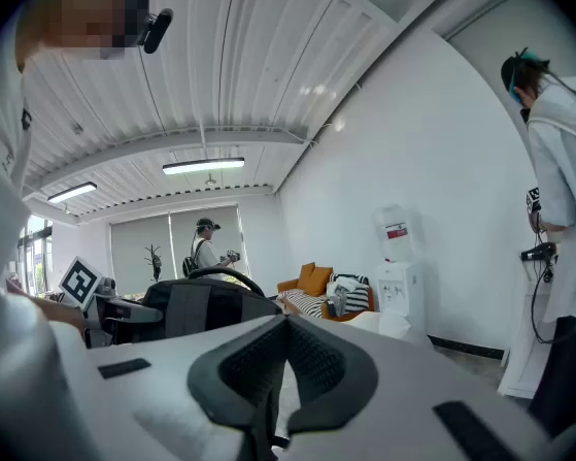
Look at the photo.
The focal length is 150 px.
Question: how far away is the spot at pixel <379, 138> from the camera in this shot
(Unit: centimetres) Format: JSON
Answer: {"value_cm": 125.9}

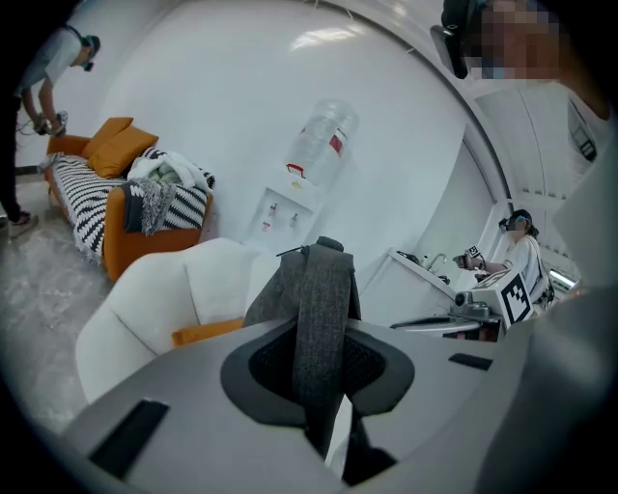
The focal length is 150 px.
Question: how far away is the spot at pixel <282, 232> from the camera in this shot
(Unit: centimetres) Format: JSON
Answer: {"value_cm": 68.7}

